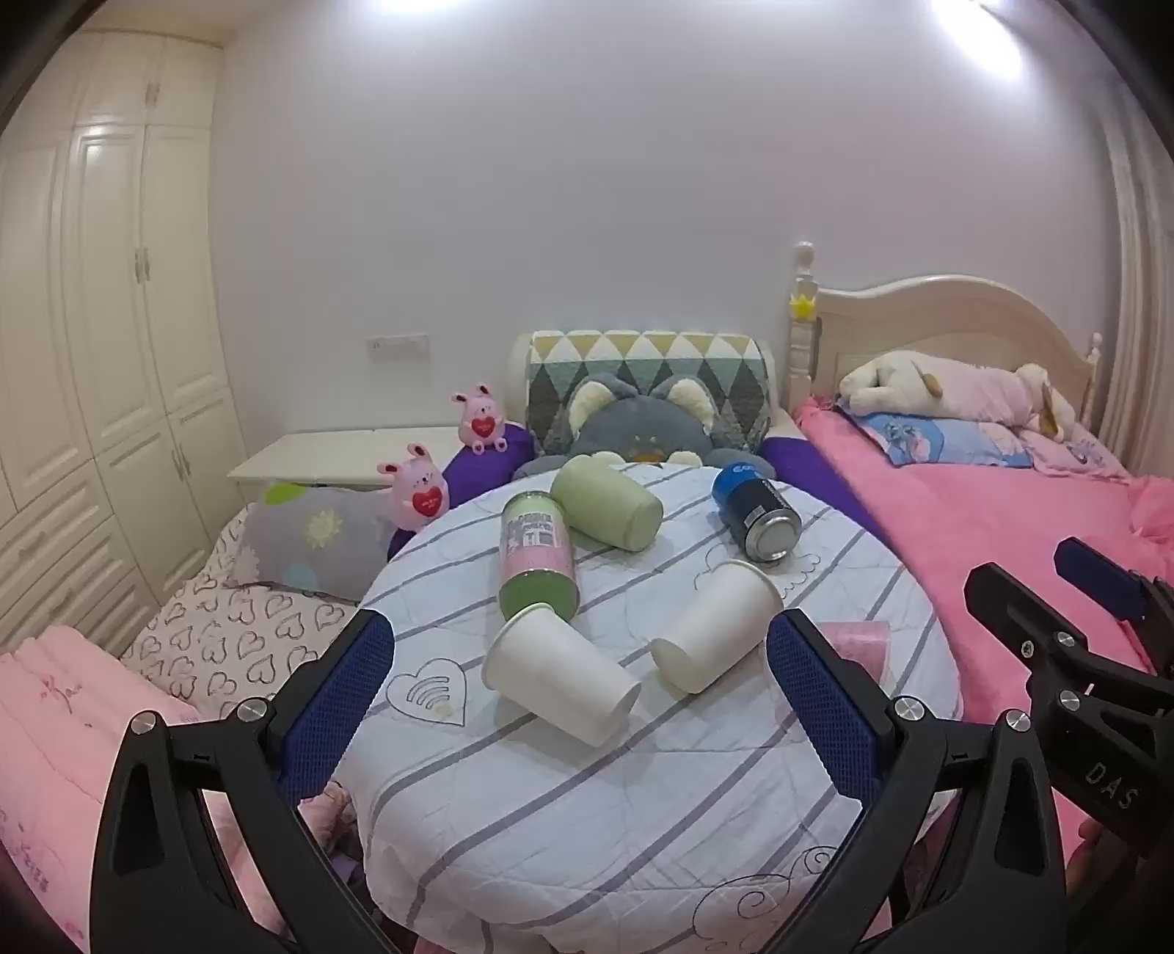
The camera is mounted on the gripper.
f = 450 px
the striped cloth at (588, 808) depth (from camera) = 8.6 in
the green-pink can at (540, 555) vs the blue can at (756, 514) farther = the blue can
length (the pale green cup at (606, 511)) = 4.7 in
the pale green cup at (606, 511)_width = 2.8 in
front-most of the pink cup at (859, 643), the pale green cup at (606, 511) = the pink cup
